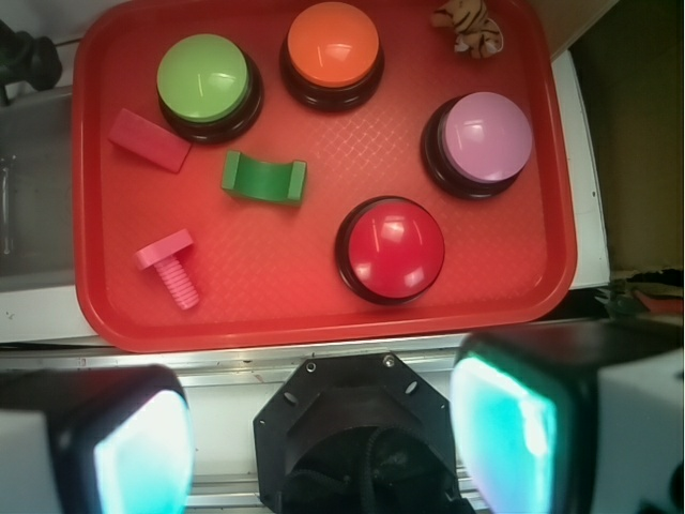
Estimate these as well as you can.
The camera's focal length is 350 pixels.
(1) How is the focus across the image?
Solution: Tray items fairly sharp, gripper fingers blurry.
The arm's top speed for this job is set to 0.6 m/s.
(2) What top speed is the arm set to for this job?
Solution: The arm's top speed is set to 0.6 m/s.
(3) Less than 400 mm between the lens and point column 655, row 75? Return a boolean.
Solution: True
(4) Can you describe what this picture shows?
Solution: A robot gripper is above a red tray holding four colourful dome buttons, some pink and green toy pieces and a small striped object.
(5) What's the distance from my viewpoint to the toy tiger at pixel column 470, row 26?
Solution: 274 mm
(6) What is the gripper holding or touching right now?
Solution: Nothing; it looks empty.
